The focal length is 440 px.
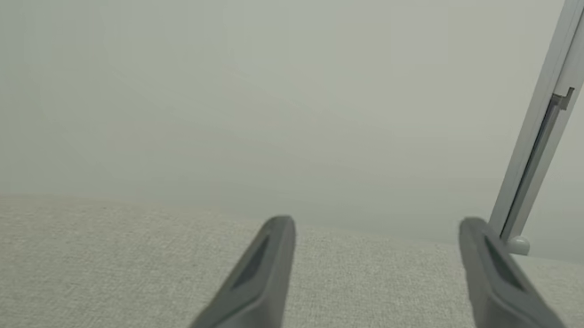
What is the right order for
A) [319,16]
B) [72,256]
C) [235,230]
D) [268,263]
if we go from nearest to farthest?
[268,263], [72,256], [235,230], [319,16]

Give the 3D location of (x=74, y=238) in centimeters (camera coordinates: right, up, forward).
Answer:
(-17.3, -6.2, 39.0)

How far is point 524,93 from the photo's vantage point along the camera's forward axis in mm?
611

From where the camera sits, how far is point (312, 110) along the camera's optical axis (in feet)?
2.256

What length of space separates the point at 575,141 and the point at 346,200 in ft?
1.267

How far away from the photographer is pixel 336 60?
65.4 centimetres

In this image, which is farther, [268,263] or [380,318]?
[380,318]

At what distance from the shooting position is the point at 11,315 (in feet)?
0.970

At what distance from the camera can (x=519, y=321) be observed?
0.217 feet

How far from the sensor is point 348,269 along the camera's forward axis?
0.363 m

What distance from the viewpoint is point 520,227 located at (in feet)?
2.262

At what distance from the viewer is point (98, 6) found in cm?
69.8

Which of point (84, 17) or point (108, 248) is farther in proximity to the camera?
point (84, 17)

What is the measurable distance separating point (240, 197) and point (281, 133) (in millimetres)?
138

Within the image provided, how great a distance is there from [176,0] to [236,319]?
663 millimetres

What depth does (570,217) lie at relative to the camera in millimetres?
664

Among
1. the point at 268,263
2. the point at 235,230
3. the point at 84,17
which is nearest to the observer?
the point at 268,263

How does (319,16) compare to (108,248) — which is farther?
(319,16)

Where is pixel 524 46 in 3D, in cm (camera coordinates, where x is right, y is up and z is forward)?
(33.4, 17.4, 58.8)

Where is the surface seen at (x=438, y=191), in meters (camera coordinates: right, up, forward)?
(0.242, -0.044, 0.693)

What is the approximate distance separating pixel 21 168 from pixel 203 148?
316mm

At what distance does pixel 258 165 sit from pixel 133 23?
0.873 feet

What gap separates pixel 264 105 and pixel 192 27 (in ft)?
0.475
